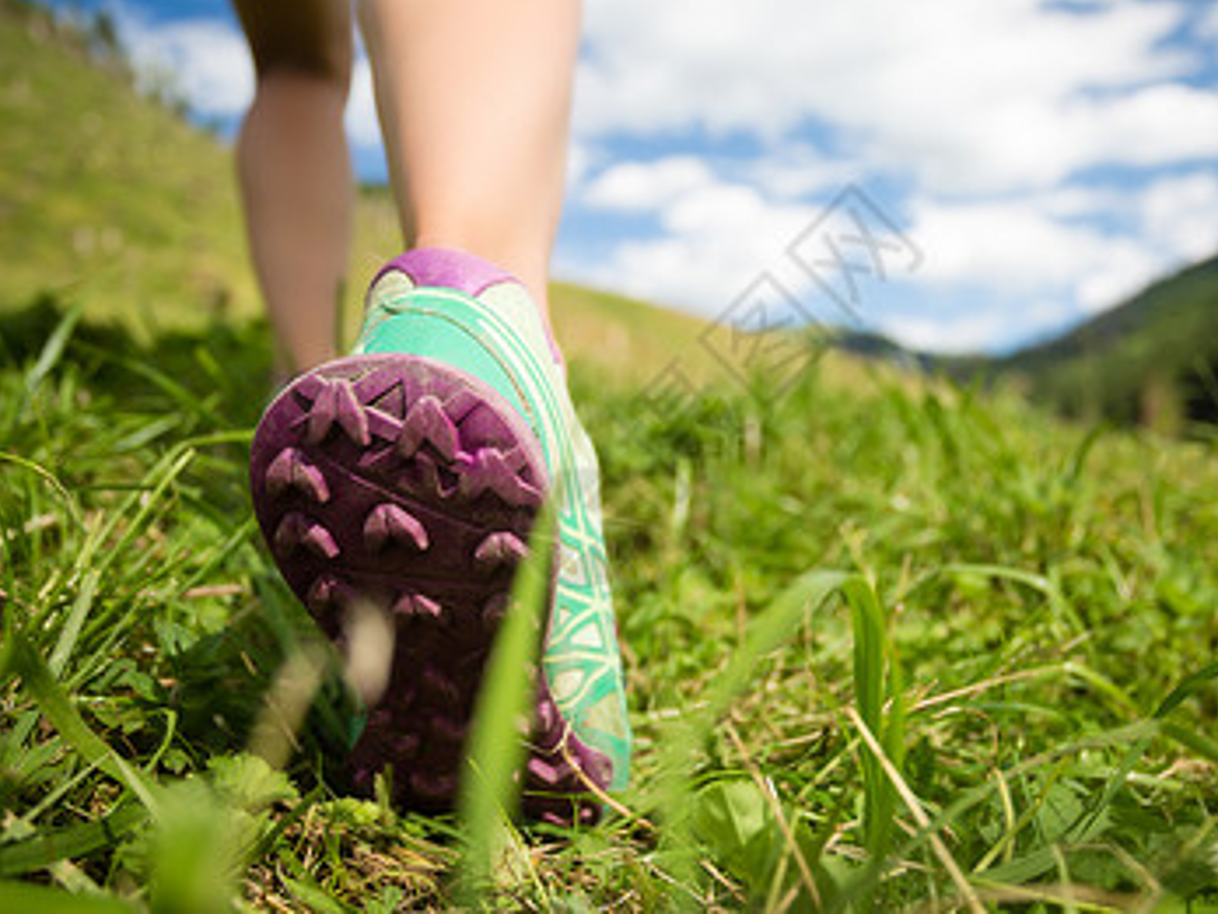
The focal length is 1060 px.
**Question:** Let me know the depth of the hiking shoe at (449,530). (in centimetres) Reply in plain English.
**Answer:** The hiking shoe at (449,530) sits 40.9 cm from the camera.

